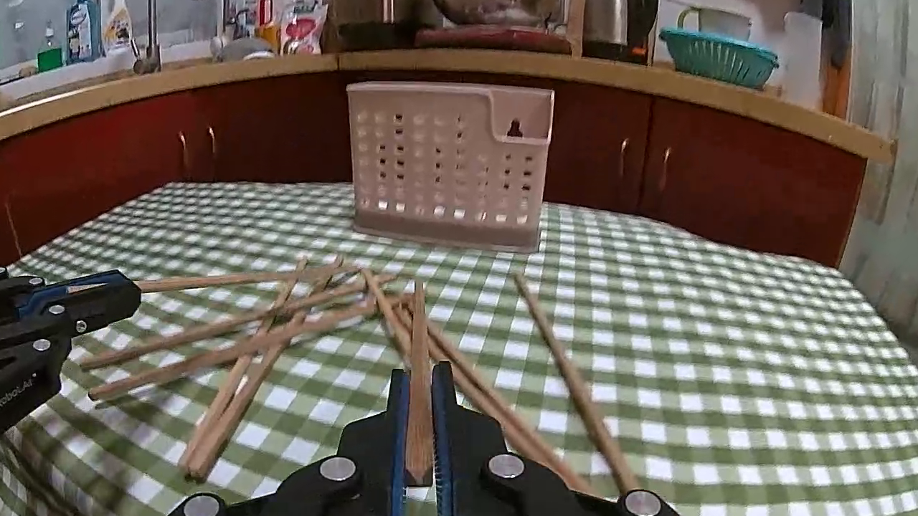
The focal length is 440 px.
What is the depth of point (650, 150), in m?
0.596
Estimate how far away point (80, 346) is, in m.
0.252
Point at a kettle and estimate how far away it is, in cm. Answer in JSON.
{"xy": [620, 18], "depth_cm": 69.7}
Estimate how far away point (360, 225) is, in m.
0.431
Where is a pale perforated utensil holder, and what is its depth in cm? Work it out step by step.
Pixel: (448, 160)
Opposite edges: (352, 153), (545, 171)
Size in the image = √((545 − 352)² + (171 − 153)²) = 194 px
Physical size ≈ 17.6 cm
Distance = focal length × physical size / size in the image = 440 × 17.6 / 194 = 39.9 cm
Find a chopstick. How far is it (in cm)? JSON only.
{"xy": [607, 446], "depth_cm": 18.5}
